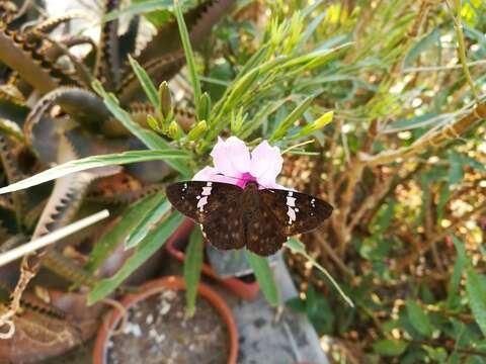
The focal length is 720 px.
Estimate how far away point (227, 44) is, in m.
0.365
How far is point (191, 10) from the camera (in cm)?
30.8
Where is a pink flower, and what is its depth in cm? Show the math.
Pixel: (243, 164)
Edge pixels: (197, 172), (281, 164)
Apparent size = sqrt((281 - 197)^2 + (172 - 164)^2) = 84 px
Actual size: about 2.5 cm
Depth = focal length * actual size / apparent size = 720 * 2.5 / 84 = 21.4 cm
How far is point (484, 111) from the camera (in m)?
0.248
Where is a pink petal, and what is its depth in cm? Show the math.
Pixel: (214, 176)
Edge pixels: (195, 174), (238, 180)
Apparent size = sqrt((238 - 195)^2 + (180 - 174)^2) = 43 px
Actual size: about 1.3 cm
Depth = focal length * actual size / apparent size = 720 * 1.3 / 43 = 21.8 cm
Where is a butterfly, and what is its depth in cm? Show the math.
Pixel: (247, 213)
Edge pixels: (170, 201), (322, 221)
Apparent size = sqrt((322 - 170)^2 + (221 - 201)^2) = 153 px
Actual size: about 4.8 cm
Depth = focal length * actual size / apparent size = 720 * 4.8 / 153 = 22.6 cm
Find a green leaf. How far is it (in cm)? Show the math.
Pixel: (139, 129)
Edge pixels: (92, 85), (189, 176)
Apparent size = sqrt((189 - 92)^2 + (176 - 85)^2) = 133 px
Actual size: about 4.9 cm
Depth = focal length * actual size / apparent size = 720 * 4.9 / 133 = 26.5 cm
